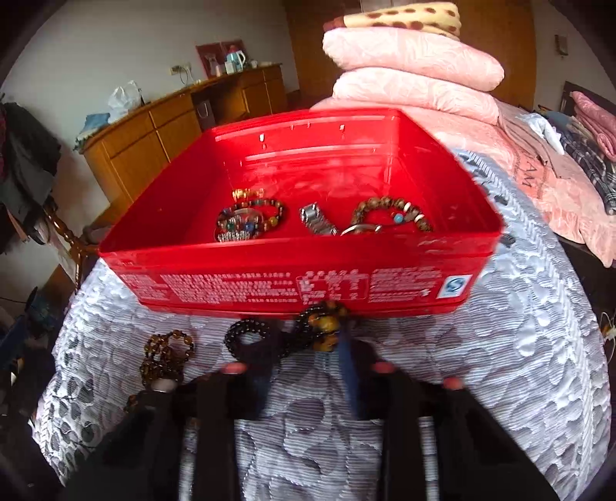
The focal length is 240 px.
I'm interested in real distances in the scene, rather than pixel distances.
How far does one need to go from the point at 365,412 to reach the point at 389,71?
2.997 feet

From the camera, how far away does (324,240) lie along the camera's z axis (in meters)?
0.091

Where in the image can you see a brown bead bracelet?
(397, 217)

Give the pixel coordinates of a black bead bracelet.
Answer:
(248, 333)

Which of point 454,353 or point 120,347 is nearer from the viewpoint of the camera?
point 454,353

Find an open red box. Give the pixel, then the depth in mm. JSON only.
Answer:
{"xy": [300, 285], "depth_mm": 114}

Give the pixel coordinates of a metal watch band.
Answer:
[317, 220]

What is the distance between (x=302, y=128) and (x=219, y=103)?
83.39 inches

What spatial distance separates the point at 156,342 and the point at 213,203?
17.5 centimetres

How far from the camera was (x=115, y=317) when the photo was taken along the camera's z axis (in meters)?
0.162

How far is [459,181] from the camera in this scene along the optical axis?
0.405ft

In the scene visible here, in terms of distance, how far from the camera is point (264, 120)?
25.0cm

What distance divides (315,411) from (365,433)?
0.029 m

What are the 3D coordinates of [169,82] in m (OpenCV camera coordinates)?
(-1.233, -1.599, 1.365)

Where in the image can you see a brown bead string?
[166,357]

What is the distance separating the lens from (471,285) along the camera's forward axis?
0.360ft

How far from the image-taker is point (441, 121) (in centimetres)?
55.3

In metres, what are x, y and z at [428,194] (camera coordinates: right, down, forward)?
(0.106, -0.060, 0.184)

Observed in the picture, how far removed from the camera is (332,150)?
27.5 cm

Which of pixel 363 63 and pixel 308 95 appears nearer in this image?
pixel 363 63

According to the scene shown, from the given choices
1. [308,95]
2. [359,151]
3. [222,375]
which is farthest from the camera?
[308,95]

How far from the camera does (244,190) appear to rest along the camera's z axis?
0.798 feet
